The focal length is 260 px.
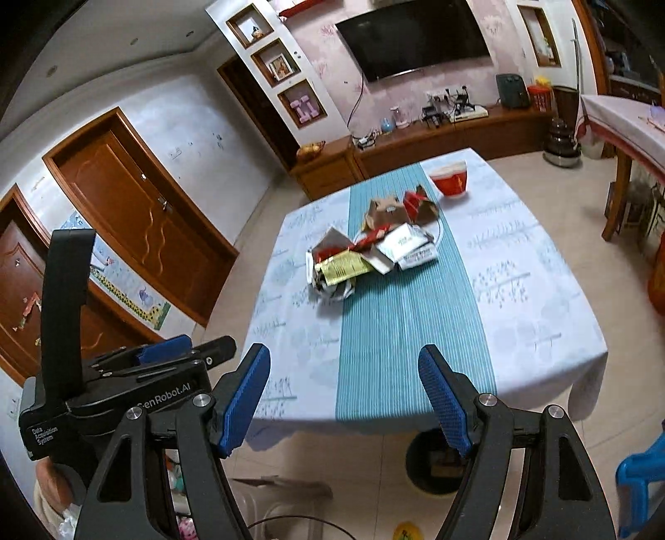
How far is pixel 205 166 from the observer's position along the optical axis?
2.180 metres

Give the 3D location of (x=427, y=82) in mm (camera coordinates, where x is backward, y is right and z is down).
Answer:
(-1567, 707, -1671)

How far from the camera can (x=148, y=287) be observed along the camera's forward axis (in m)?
1.478

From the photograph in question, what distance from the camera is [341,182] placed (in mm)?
1862

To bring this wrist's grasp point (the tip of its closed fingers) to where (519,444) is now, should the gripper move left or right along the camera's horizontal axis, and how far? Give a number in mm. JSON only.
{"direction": "right", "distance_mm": 58}

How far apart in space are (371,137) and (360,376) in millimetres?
2039

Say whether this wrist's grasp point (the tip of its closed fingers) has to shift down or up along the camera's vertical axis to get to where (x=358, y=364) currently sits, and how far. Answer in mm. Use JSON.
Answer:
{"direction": "down", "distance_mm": 91}

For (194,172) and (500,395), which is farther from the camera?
(194,172)

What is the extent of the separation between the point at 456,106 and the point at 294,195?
6.401 ft

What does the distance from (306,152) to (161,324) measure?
168.4cm

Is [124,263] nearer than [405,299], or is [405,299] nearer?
[405,299]

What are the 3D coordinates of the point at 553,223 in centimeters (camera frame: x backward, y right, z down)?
(-105.1, 118.4, -33.4)

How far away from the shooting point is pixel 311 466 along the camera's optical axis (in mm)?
894

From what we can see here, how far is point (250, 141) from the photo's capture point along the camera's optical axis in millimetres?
2903

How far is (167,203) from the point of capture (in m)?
1.831

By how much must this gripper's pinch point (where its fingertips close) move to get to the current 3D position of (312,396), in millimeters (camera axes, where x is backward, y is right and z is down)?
(-257, -50, 147)

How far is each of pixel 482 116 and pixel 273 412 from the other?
7.157ft

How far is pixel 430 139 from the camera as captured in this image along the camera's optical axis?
5.264 feet

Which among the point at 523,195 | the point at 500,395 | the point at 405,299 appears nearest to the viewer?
the point at 500,395

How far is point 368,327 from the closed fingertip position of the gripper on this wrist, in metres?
0.301

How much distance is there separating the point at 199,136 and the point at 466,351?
294.9 cm

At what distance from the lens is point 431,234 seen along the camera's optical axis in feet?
1.561

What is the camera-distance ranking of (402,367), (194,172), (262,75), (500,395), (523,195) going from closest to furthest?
(500,395) < (402,367) < (523,195) < (262,75) < (194,172)

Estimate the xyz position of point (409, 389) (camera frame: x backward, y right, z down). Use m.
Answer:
(-0.327, 0.092, 0.148)

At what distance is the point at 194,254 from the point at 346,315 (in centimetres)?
216.3

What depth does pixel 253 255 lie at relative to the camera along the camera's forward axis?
7.525ft

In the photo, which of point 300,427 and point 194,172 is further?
point 194,172
